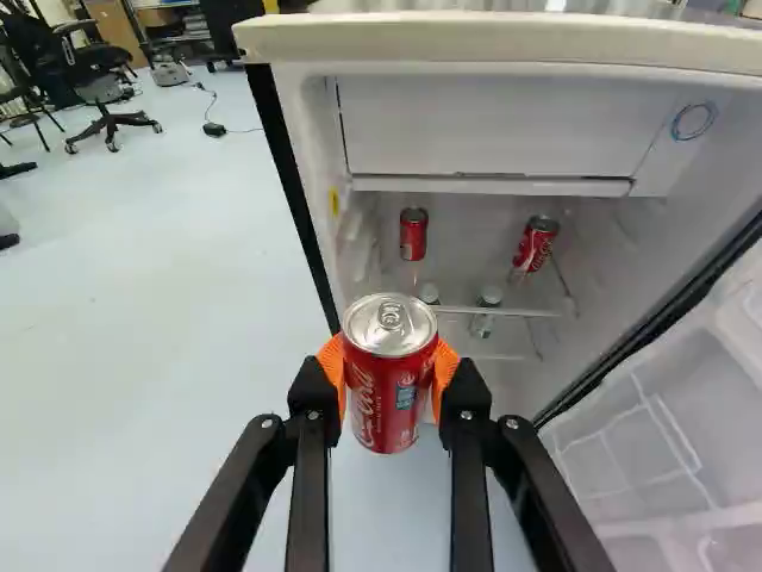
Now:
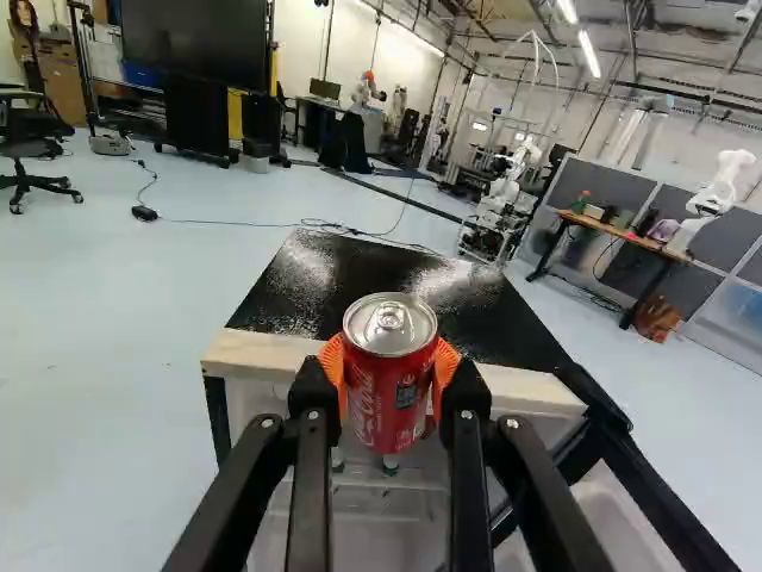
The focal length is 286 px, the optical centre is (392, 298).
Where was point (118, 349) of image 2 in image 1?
[222, 245]
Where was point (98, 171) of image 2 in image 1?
[166, 102]
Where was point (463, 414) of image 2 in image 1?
on the gripper
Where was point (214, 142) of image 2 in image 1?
hidden
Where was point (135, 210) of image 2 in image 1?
[205, 128]
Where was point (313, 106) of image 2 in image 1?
out of view
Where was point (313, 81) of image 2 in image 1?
out of view
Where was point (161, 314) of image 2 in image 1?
[249, 213]
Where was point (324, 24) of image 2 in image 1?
out of view
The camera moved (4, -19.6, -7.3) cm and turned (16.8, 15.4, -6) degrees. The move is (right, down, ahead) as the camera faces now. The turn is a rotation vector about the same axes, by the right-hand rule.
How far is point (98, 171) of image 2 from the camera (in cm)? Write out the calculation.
In image 1: (166, 102)
Lens distortion: too large to triangulate
Depth by eye ≈ 262.9 cm
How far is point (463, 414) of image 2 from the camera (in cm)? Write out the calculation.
In image 1: it moves with the camera, so can't triangulate
Depth by eye ≈ 12.8 cm
